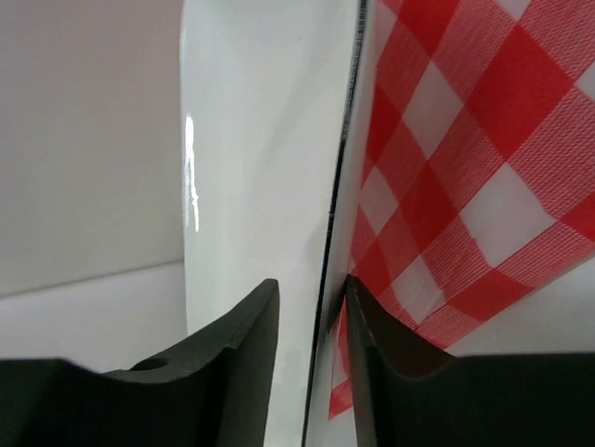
Should the jaws be shifted right to match up with the red-and-white checked cloth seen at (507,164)?

yes

